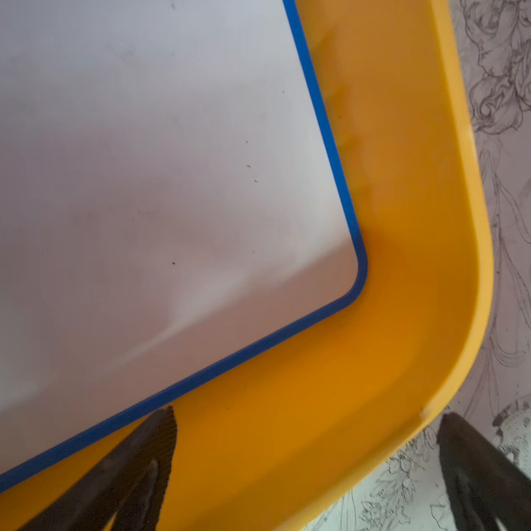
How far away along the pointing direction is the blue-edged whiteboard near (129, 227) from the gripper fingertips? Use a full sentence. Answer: In the gripper's forward direction, the gap from the tips to the blue-edged whiteboard measures 56mm.
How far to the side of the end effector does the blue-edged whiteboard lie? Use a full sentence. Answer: Measured left/right from the fingertips, the blue-edged whiteboard sits 76mm left.
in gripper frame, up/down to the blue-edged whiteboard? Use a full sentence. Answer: In the gripper's frame, the blue-edged whiteboard sits relative to its pointing line, up or down, at 42mm up.
